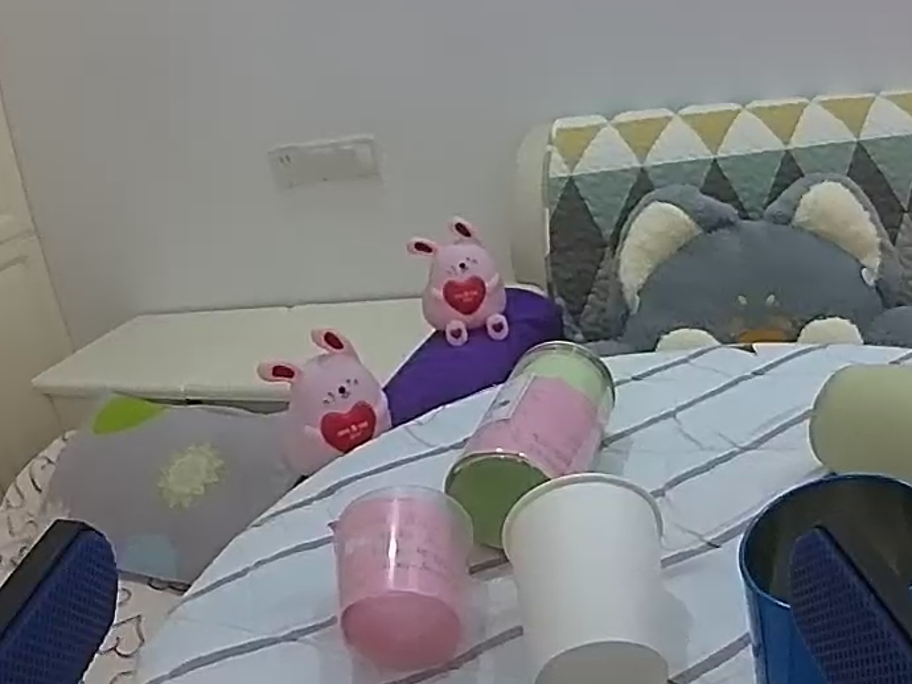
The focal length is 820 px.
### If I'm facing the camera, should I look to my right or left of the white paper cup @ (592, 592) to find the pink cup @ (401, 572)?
Right.

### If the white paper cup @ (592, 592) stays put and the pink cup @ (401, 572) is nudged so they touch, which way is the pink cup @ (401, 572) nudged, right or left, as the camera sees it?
Right.

